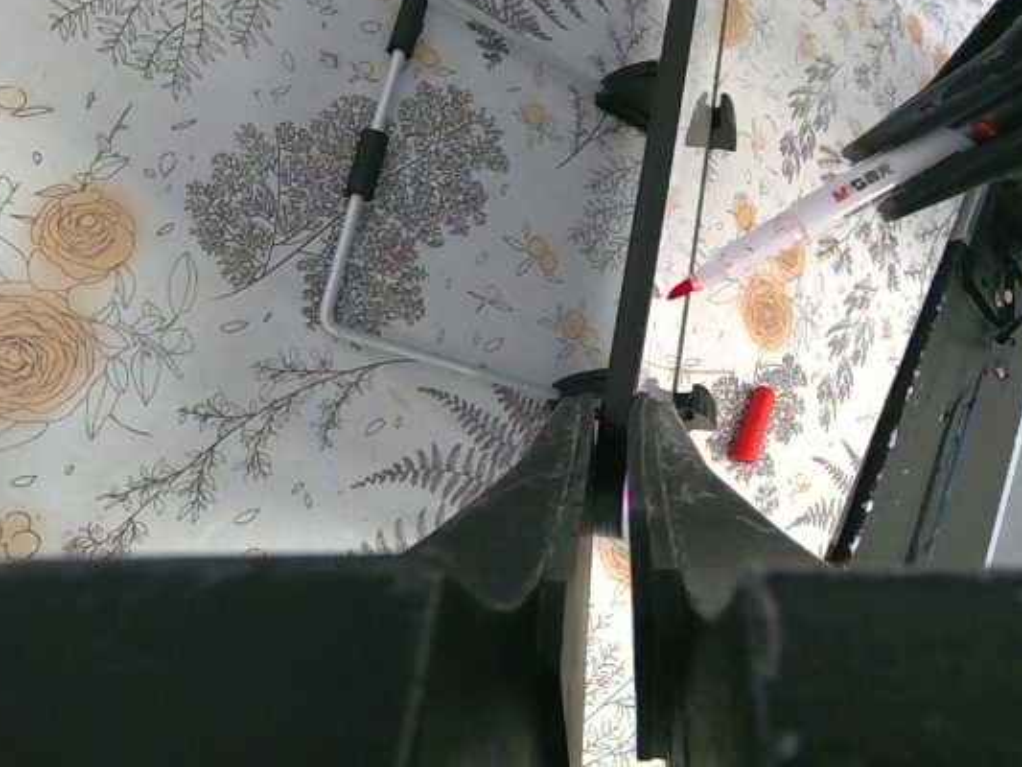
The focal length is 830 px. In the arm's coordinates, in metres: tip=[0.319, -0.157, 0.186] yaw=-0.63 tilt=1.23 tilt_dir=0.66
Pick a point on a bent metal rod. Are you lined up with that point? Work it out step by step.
Bent metal rod: pixel (340, 257)
Going straight down, the gripper lands at: (314, 472)
Error right in the picture ≈ 0.000 m
Error up in the picture ≈ 0.077 m
Picture right, in the arm's axes = (cos(yaw), sin(yaw)) = (cos(-0.63), sin(-0.63)) = (0.808, -0.589)
Picture up, in the arm's axes = (-sin(yaw), cos(yaw)) = (0.589, 0.808)
Move = error right · picture right + error up · picture up = 0.000 · (0.808, -0.589) + 0.077 · (0.589, 0.808) = (0.045, 0.062) m
Target = tip + move = (0.319, -0.157) + (0.045, 0.062) = (0.364, -0.095) m
Length of the move = √(0.045² + 0.062²) = 0.077 m
Lined up (within 0.02 m)? 0.077 ≥ 0.02, so no
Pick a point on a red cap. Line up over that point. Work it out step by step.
Red cap: pixel (750, 422)
Going straight down, the gripper lands at: (314, 472)
Error right in the picture ≈ 0.210 m
Error up in the picture ≈ 0.034 m
Picture right, in the arm's axes = (cos(yaw), sin(yaw)) = (cos(-0.63), sin(-0.63)) = (0.808, -0.589)
Picture up, in the arm's axes = (-sin(yaw), cos(yaw)) = (0.589, 0.808)
Move = error right · picture right + error up · picture up = 0.210 · (0.808, -0.589) + 0.034 · (0.589, 0.808) = (0.190, -0.096) m
Target = tip + move = (0.319, -0.157) + (0.190, -0.096) = (0.509, -0.253) m
Length of the move = √(0.190² + (-0.096)²) = 0.213 m
Already lined up (within 0.02 m)? 0.213 ≥ 0.02, so no
